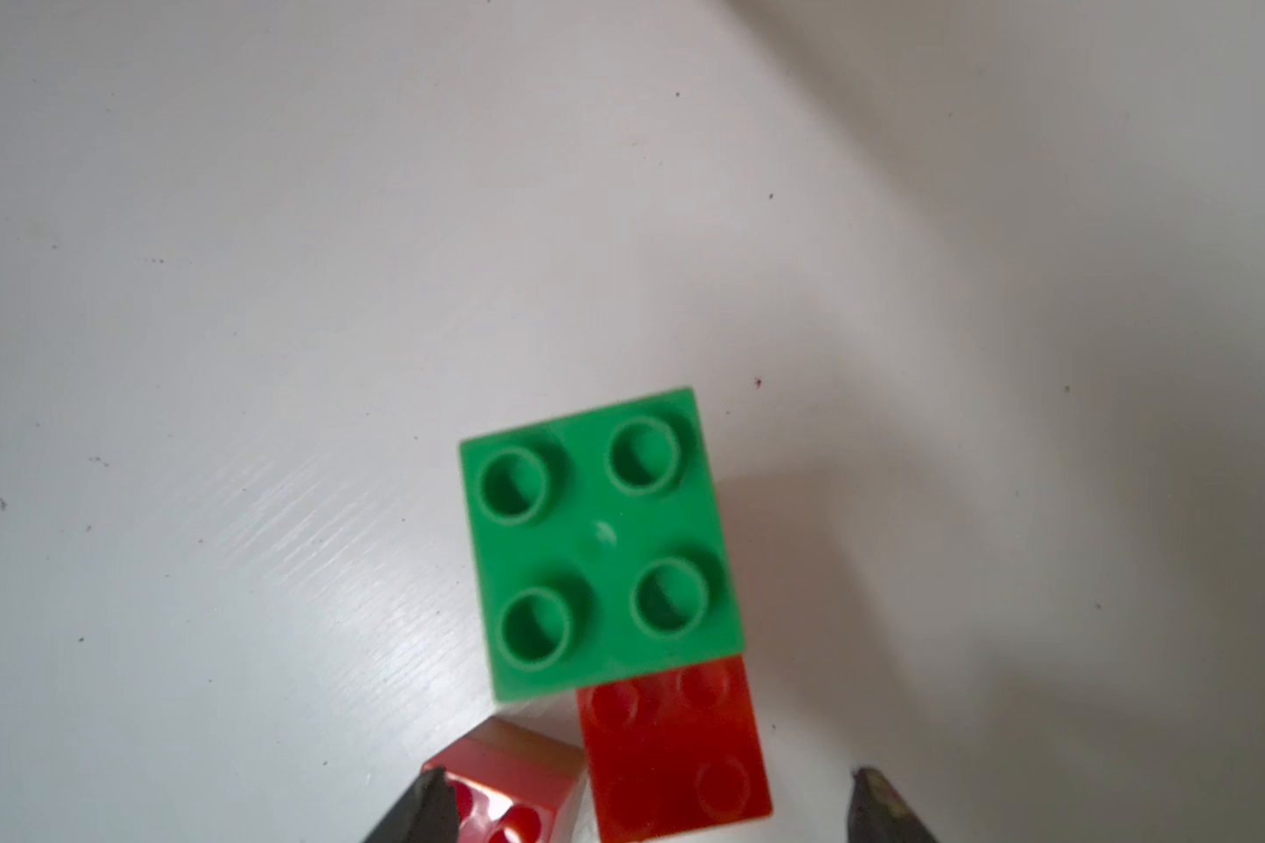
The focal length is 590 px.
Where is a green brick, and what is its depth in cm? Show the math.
Location: (593, 503)
Opposite edges: (476, 570), (719, 520)
Span in the image = √((719 − 476)² + (570 − 520)²) = 248 px
Actual span ≈ 3.2 cm
Depth = focal length × actual span ÷ span in the image = 590 × 3.2 ÷ 248 = 7.6 cm
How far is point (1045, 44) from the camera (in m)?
0.18
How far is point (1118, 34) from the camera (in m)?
0.18
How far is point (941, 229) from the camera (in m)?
0.17
